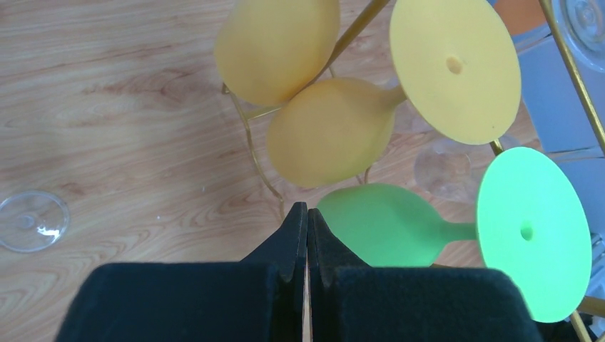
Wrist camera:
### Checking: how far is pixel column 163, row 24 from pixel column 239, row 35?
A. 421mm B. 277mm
B. 277mm

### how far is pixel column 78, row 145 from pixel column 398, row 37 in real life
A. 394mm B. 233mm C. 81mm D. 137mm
A. 394mm

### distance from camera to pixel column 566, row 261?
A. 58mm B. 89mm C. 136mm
C. 136mm

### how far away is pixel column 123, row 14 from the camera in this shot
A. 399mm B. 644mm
A. 399mm

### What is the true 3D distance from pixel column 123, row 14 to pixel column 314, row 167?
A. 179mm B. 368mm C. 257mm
B. 368mm

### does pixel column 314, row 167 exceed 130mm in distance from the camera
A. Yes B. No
A. Yes

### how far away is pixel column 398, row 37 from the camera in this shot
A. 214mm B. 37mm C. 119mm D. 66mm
C. 119mm

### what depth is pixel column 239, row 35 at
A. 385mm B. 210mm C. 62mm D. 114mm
B. 210mm

